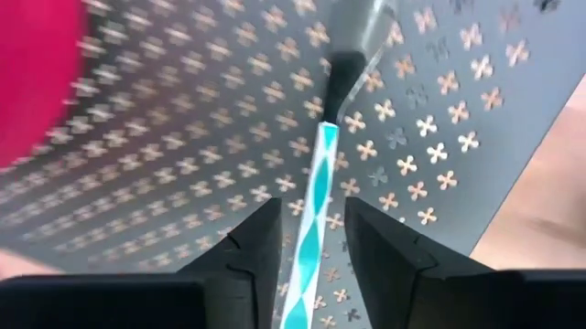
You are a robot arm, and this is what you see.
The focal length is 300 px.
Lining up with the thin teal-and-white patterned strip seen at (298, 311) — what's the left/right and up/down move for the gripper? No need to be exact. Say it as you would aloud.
One centimetre left, then five centimetres down
